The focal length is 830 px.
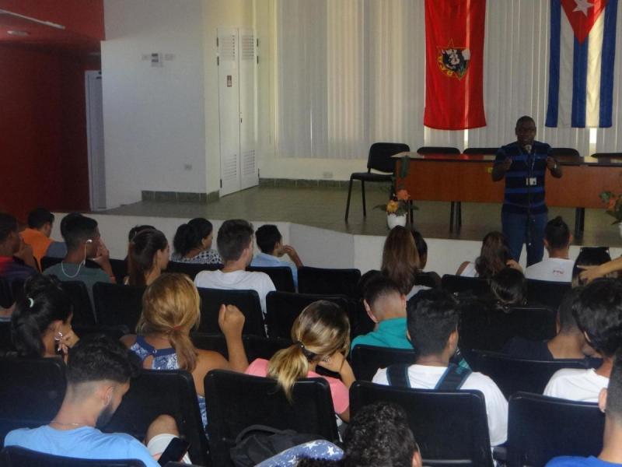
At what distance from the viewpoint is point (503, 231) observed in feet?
22.5

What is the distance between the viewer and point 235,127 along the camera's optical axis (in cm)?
1154

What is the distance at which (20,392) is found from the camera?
3256 mm

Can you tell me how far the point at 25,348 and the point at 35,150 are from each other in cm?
868

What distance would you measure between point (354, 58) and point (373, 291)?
8.38m

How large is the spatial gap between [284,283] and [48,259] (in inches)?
67.5

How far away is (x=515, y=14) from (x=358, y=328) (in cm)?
758

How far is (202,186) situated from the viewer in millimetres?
10805

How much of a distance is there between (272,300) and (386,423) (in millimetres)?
2868

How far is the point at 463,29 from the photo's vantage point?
1098 centimetres

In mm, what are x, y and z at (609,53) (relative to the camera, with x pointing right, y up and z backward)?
(3789, 2282, -10562)

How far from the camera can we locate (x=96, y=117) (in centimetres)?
1232

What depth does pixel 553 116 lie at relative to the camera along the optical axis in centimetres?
1089

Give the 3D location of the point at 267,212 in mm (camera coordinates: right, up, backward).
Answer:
(-510, 244, -9852)

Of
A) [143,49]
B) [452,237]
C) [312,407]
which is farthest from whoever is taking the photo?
[143,49]

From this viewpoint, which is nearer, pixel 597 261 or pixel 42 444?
pixel 42 444

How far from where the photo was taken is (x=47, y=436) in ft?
7.90

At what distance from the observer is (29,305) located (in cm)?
342

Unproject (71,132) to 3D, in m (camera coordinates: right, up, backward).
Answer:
(-3.51, 1.48, -12.23)

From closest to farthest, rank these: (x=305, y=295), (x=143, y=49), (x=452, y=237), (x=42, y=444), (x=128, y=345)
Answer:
(x=42, y=444) → (x=128, y=345) → (x=305, y=295) → (x=452, y=237) → (x=143, y=49)

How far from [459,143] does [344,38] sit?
2.18m

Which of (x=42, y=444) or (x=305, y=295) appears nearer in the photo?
(x=42, y=444)
